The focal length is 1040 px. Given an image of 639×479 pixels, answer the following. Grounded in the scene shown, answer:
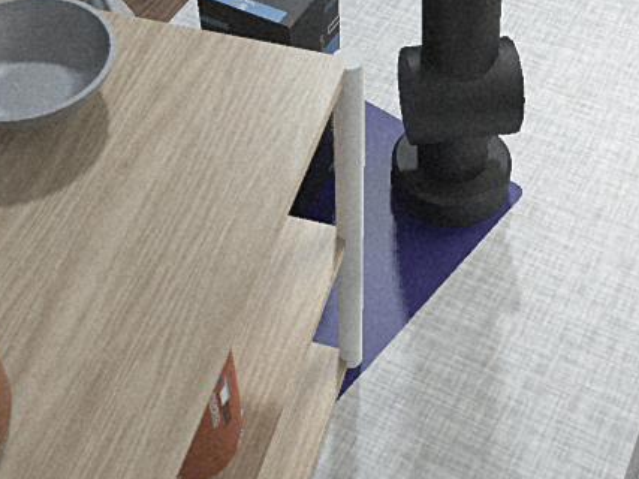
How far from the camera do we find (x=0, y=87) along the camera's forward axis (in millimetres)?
520

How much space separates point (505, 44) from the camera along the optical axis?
0.757 m

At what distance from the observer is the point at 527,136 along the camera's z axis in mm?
898

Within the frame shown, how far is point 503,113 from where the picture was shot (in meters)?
0.753

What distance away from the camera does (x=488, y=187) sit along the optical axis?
0.816 metres

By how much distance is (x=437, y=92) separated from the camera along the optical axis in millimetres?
742

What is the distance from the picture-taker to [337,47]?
0.775 metres

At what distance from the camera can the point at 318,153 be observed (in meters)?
0.824

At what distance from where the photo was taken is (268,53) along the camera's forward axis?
537 mm
